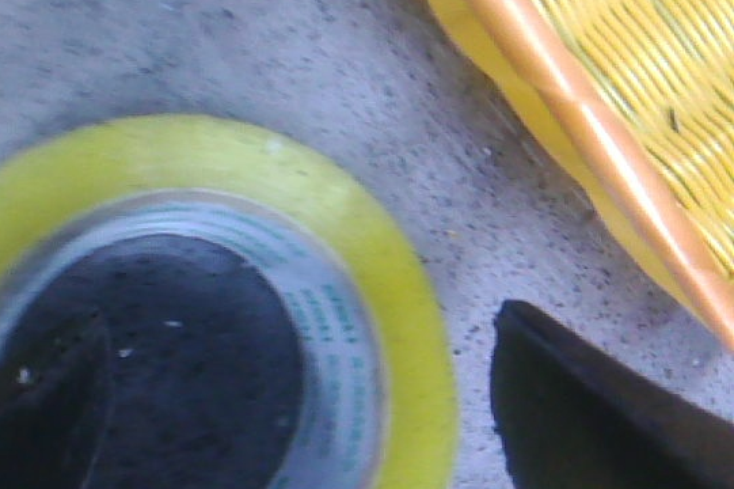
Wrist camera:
(1) Determine the vertical component, in the gripper camera image, of the yellow basket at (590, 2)'s offset from the gripper's pointing line.
Solution: Up by 5.5 cm.
(2) Distance the end effector must still advance to come level with the yellow basket?
Solution: 10.3 cm.
(3) Is the tape higher or lower than the gripper's aim point in the wrist camera, and by what distance?
Solution: Down by 5.8 cm.
(4) left shift needed to align gripper with the tape?
Solution: No.
(5) Is the yellow basket positioned to the left or right of the gripper in this frame?
Solution: Right.
(6) what's the forward distance to the tape from the fingertips along the tool axis
Solution: 4.0 cm.
